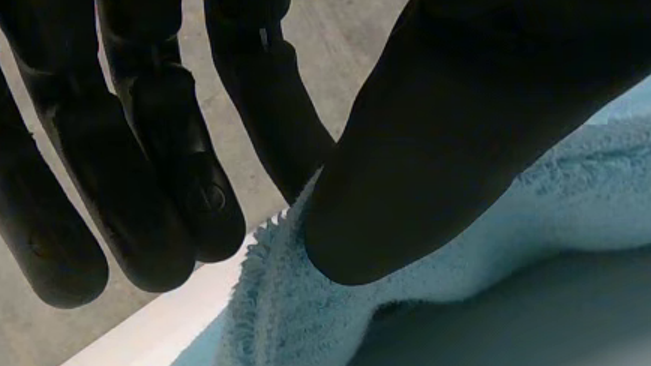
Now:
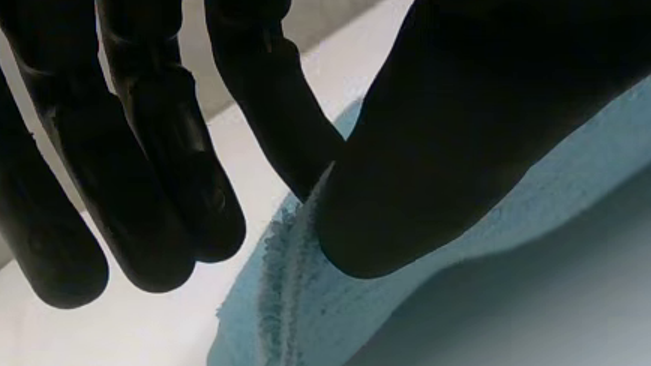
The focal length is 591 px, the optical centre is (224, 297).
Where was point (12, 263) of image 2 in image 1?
out of view
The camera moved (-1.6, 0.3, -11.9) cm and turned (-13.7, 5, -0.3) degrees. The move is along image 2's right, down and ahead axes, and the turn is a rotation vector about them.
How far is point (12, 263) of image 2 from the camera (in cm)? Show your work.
In image 1: out of view, so can't triangulate
Depth by eye ≈ 74.0 cm
